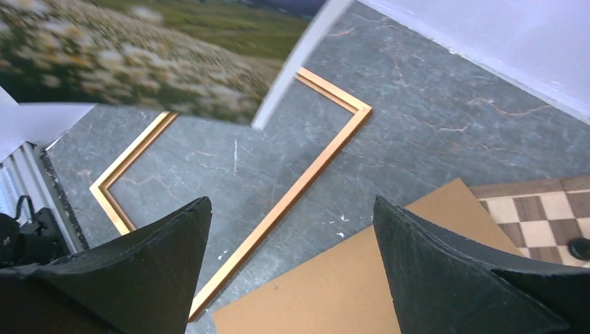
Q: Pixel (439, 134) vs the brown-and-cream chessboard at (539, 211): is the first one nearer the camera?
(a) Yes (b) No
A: (b) No
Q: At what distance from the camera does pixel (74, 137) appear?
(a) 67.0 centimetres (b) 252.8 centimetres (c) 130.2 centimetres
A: (a) 67.0 centimetres
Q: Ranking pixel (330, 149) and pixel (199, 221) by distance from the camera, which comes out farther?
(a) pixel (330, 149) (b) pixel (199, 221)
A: (a) pixel (330, 149)
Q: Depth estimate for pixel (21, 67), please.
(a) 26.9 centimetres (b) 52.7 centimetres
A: (a) 26.9 centimetres
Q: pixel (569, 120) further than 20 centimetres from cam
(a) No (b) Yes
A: (b) Yes
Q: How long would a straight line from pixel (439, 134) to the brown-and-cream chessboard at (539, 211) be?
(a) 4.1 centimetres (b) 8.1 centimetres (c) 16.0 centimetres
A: (c) 16.0 centimetres
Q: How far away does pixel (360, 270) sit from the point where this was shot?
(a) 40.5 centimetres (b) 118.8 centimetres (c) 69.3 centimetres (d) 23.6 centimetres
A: (a) 40.5 centimetres
